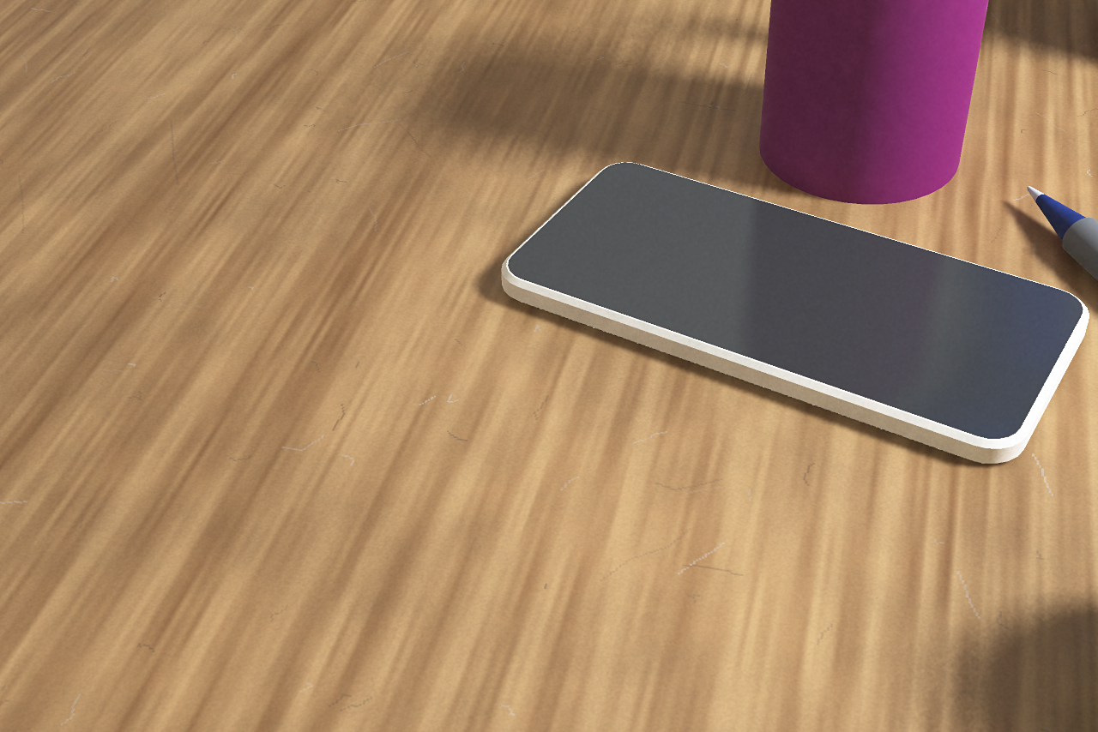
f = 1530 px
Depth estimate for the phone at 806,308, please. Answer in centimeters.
42.7 centimetres

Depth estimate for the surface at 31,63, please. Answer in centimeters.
56.2 centimetres

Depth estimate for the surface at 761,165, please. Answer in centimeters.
50.1 centimetres

